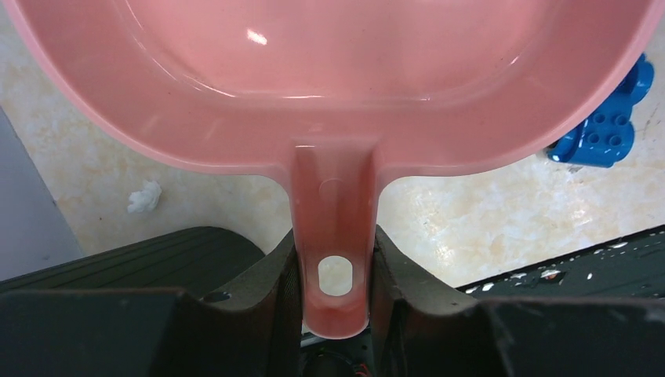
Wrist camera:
**Could a parallel gripper set to 0.01 metres close around the white scrap? True or false?**
false

**need distance the white scrap at (144, 197) to the empty pan at (337, 71)
Measure in metres.**
0.35

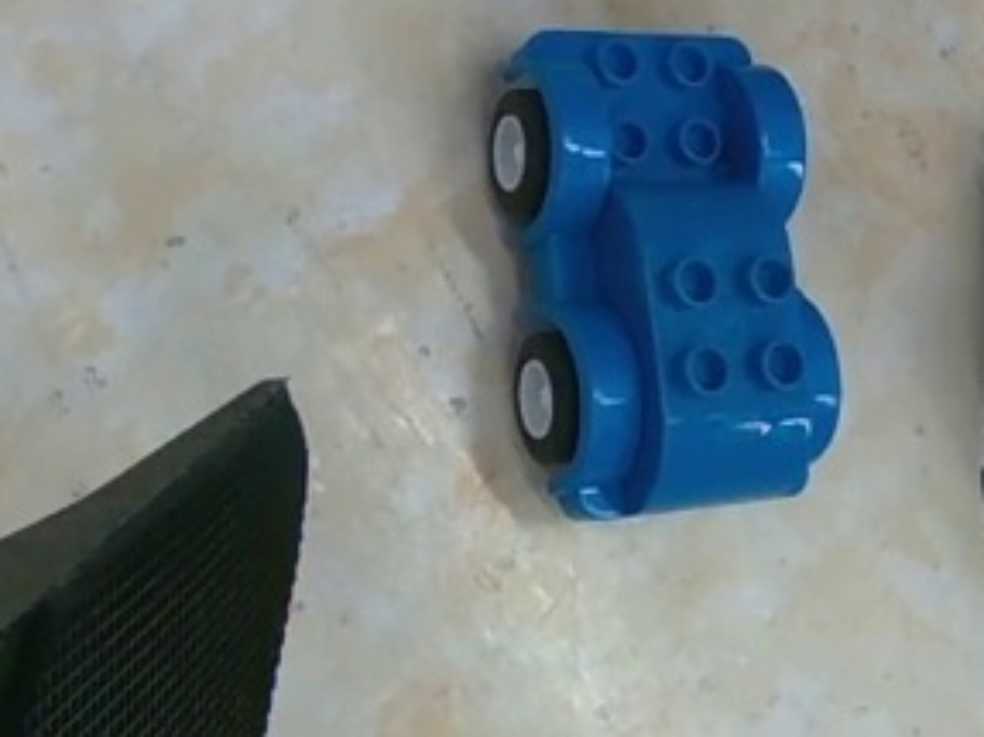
**Could a parallel gripper set to 0.11 metres close around the blue toy? True or false?**
true

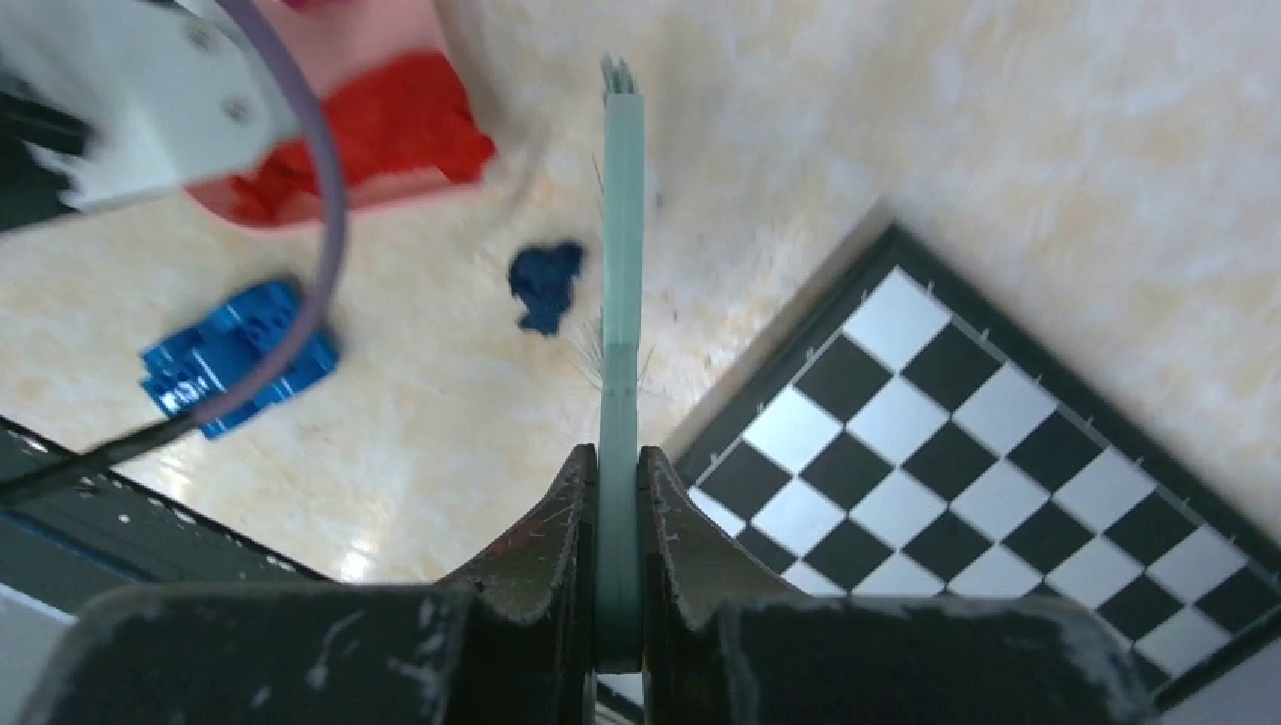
**Could a parallel gripper set to 0.05 metres close around the dark blue scrap? True or false?**
true

